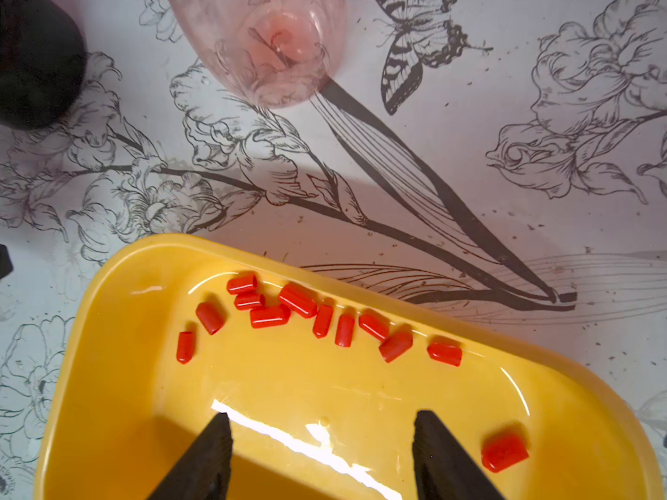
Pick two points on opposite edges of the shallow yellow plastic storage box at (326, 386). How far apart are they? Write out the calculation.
Actual size: about 23.1 cm
Edge pixels: (56, 386), (607, 386)
Size in pixels = 607 - 56 = 551 px
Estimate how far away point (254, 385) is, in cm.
19.9
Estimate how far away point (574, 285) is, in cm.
17.6
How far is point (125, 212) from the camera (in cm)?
22.3
